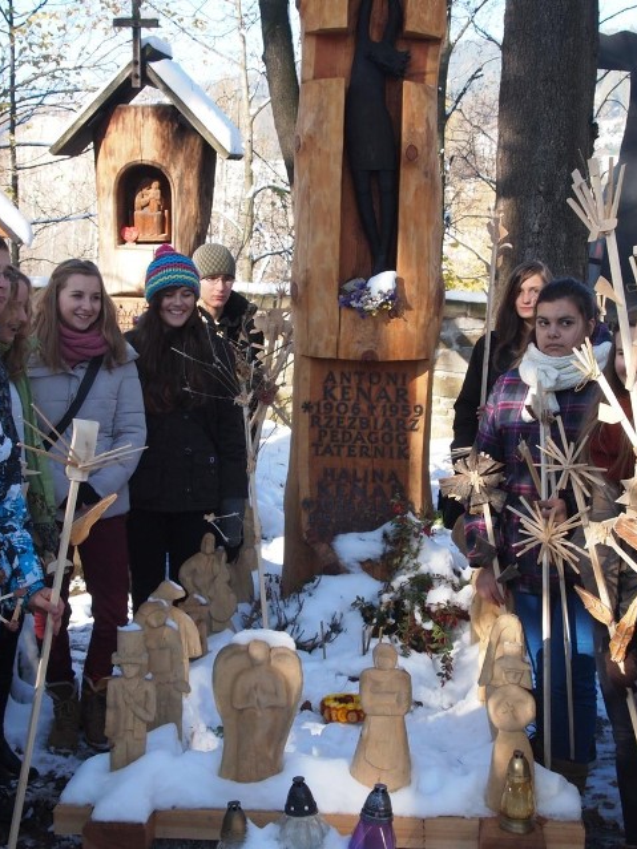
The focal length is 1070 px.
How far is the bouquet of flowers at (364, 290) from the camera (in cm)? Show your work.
Opposite edges: (339, 293), (397, 293)
Physical span ~ 29.2 cm
Span in the image = 397 - 339 = 58 px
Depth = focal length * physical span / span in the image = 1070 * 29.2 / 58 = 538.7 cm
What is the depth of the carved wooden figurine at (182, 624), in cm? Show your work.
Opposite edges: (158, 585), (204, 653)
Physical span ~ 26.6 cm
Span in the image = sqrt((204 - 158)**2 + (653 - 585)**2) = 82 px
Depth = focal length * physical span / span in the image = 1070 * 26.6 / 82 = 347.1 cm
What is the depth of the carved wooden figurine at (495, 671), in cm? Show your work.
Opposite edges: (509, 612), (524, 687)
Physical span ~ 23.9 cm
Span in the image = sqrt((524 - 509)**2 + (687 - 612)**2) = 76 px
Depth = focal length * physical span / span in the image = 1070 * 23.9 / 76 = 336.5 cm
